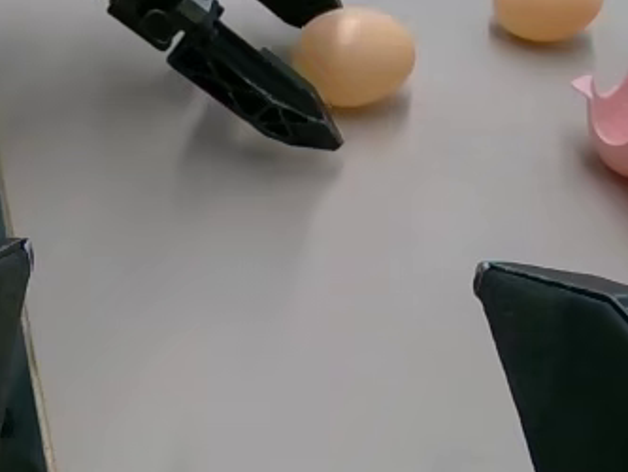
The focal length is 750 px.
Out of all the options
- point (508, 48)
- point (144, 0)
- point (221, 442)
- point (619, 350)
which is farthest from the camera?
point (508, 48)

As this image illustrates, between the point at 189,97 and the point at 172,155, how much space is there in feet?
0.120

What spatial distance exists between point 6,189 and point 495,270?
0.207 meters

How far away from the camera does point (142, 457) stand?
20.1cm

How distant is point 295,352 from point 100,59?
0.539ft

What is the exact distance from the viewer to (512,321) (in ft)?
0.327

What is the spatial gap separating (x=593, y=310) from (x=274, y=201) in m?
0.198

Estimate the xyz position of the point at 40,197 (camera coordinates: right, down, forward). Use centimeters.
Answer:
(-9.8, -1.4, 25.7)

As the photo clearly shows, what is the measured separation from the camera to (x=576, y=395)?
0.086m

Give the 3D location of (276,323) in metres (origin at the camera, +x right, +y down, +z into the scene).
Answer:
(-0.012, 0.028, 0.236)

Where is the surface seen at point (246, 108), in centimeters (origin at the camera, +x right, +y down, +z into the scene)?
(-2.6, -4.8, 27.7)

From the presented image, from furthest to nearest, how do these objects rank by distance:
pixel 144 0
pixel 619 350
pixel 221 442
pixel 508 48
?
pixel 508 48, pixel 144 0, pixel 221 442, pixel 619 350

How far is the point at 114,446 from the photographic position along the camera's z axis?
0.202 meters

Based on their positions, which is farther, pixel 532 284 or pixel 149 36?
pixel 149 36

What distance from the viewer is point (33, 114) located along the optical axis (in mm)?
285

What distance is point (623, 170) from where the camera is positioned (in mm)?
297

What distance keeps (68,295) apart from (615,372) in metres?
0.187

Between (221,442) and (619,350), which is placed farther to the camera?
(221,442)

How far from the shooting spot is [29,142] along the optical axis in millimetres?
274

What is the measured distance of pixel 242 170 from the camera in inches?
11.06

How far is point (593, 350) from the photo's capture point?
0.082 m

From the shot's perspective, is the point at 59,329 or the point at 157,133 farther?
the point at 157,133

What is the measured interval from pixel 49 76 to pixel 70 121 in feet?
0.100
